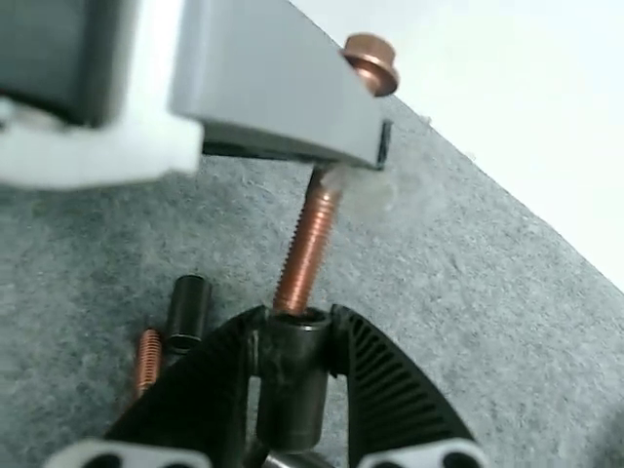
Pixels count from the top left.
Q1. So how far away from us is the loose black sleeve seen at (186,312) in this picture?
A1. Approximately 19.9 centimeters.

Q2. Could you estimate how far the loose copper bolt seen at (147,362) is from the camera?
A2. Close to 18.3 centimeters.

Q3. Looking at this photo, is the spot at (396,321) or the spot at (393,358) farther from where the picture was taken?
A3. The farther one is the spot at (396,321).

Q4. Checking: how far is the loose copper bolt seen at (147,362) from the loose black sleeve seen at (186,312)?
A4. Roughly 2.6 centimeters.

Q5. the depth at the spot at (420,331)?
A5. Looks like 26.7 centimeters.

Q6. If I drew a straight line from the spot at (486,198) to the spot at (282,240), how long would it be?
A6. I'd say 25.1 centimeters.

